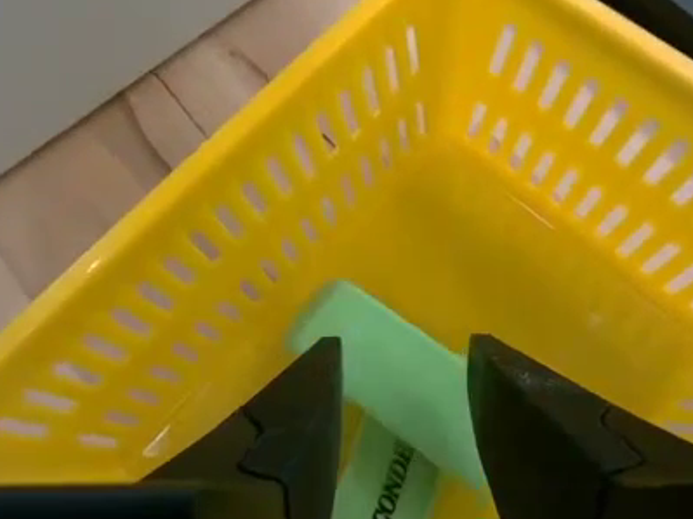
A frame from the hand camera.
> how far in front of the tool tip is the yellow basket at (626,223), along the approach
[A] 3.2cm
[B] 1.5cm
[A]
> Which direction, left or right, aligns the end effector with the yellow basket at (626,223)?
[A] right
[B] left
[A]
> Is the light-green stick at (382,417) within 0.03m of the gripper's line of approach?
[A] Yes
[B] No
[A]
